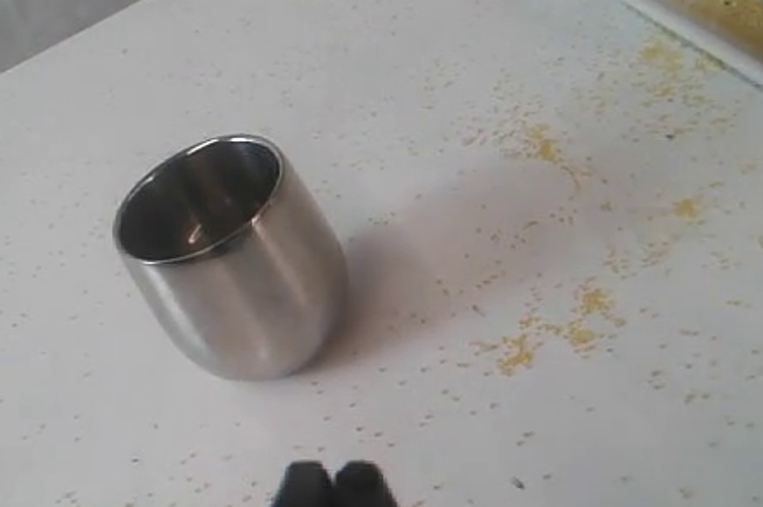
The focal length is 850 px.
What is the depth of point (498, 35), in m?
0.444
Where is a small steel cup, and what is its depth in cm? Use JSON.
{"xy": [225, 240], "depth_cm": 27.6}
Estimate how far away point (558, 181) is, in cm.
35.1
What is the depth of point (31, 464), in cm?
34.8
